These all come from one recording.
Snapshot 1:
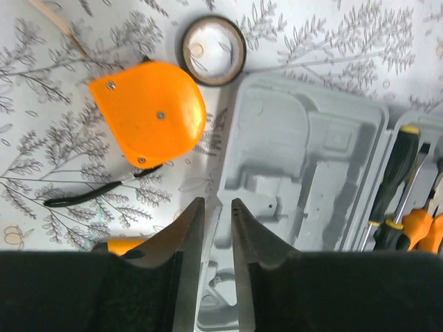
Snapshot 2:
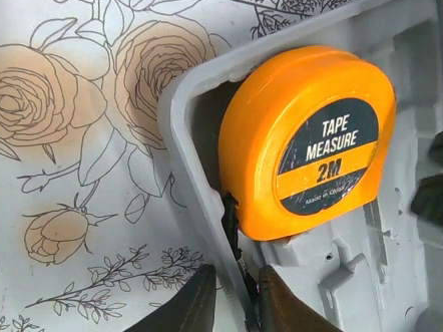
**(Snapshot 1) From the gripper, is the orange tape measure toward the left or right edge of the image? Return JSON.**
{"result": "left"}

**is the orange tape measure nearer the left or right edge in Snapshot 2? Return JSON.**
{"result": "right"}

